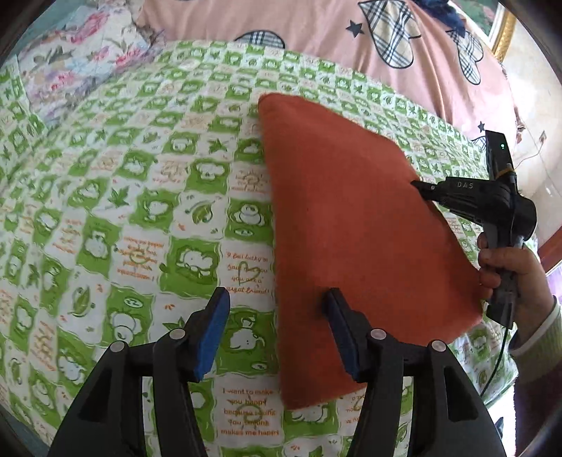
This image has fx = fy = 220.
Q1. distance camera the rust-orange fleece garment @ <344, 225>
A1. 14.3 centimeters.

Q2. distance camera the point at <358, 255>
A2. 13.7 centimeters.

Q3. distance camera the point at <337, 295>
A3. 10.6 centimeters.

Q4. distance camera the point at <342, 352>
A4. 8.1 centimeters.

Q5. distance camera the point at <108, 157>
A5. 16.8 centimeters.

Q6. distance camera the point at <237, 314>
A6. 13.1 centimeters.

Q7. Camera distance of the point at <444, 315>?
A7. 13.9 centimeters.

